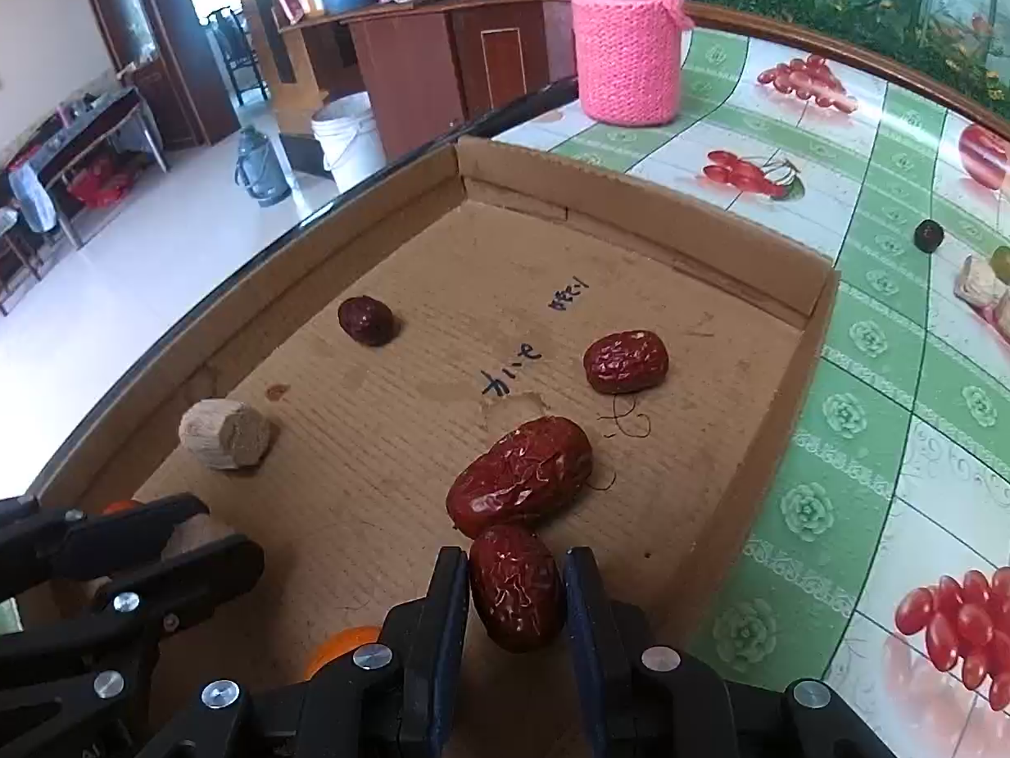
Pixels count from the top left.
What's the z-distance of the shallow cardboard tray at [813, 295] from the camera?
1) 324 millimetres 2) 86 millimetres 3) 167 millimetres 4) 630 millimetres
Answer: 3)
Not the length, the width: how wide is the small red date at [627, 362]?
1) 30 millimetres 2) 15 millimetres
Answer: 1)
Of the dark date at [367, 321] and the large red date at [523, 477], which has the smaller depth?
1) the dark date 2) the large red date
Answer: 2)
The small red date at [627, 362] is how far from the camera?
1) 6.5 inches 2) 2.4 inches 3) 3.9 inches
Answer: 1)
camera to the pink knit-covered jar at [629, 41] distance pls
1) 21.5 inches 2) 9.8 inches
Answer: 2)
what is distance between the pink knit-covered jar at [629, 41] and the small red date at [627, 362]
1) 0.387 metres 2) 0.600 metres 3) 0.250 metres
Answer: 3)
